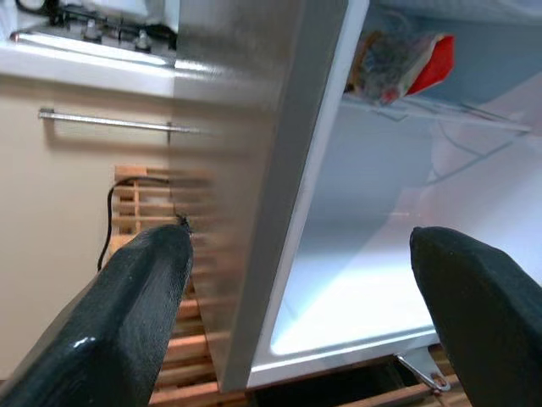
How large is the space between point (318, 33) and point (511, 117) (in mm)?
412

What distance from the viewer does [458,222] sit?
51.6cm

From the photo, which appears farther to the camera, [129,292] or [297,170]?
[297,170]

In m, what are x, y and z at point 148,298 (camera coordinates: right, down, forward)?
(-0.025, 0.019, 0.068)

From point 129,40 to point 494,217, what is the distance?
649mm

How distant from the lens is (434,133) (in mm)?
482

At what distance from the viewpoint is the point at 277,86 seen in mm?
175

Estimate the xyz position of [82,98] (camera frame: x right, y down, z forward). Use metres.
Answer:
(-0.291, -0.161, 0.526)

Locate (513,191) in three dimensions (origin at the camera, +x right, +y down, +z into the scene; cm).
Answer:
(31.1, -1.6, 44.3)

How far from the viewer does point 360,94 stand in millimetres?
326

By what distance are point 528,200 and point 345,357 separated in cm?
31.1

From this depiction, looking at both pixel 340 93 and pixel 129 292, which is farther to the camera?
pixel 340 93

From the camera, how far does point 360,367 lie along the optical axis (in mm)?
343

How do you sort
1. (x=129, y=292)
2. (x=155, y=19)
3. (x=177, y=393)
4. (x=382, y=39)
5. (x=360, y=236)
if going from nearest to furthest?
1. (x=129, y=292)
2. (x=177, y=393)
3. (x=382, y=39)
4. (x=360, y=236)
5. (x=155, y=19)

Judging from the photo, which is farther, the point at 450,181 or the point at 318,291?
the point at 450,181

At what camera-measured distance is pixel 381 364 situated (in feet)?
1.146

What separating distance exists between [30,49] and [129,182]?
227 mm

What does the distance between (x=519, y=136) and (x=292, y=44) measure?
0.412m

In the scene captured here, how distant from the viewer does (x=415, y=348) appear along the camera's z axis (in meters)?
0.357

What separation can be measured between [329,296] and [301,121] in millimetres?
244

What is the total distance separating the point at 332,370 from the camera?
326 mm

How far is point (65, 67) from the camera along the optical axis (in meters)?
0.493

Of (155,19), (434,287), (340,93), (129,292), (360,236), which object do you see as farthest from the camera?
(155,19)
